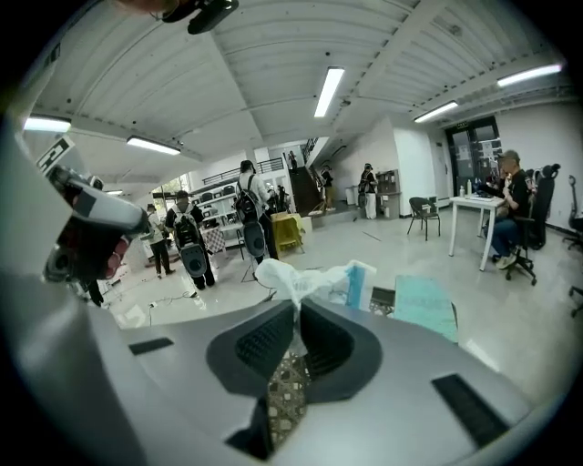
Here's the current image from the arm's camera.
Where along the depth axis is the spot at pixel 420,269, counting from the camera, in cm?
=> 127.2 centimeters
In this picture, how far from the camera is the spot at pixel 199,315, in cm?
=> 134.6 centimeters
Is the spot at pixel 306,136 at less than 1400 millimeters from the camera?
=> no
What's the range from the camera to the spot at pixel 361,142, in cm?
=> 397.8 centimeters
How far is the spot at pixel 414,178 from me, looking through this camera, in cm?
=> 285.6 centimeters
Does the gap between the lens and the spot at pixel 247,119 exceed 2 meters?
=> yes
